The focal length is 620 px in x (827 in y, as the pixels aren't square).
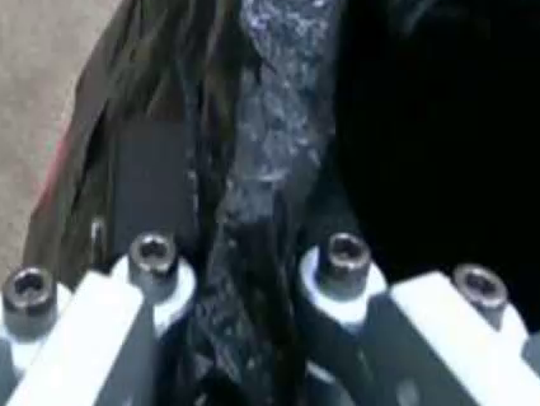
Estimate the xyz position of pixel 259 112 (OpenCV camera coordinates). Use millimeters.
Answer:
(-2, -11, 100)

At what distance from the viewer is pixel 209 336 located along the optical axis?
0.093 m

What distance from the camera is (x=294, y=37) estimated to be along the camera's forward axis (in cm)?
10.3

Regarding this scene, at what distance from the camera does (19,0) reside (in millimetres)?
552

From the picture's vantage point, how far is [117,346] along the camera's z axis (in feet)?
0.253

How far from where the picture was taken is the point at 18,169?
0.475m

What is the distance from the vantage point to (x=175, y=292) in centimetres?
9.4

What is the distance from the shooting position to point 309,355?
100 millimetres

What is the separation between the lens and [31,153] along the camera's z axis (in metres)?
0.486

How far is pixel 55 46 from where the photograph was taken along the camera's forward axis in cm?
54.7
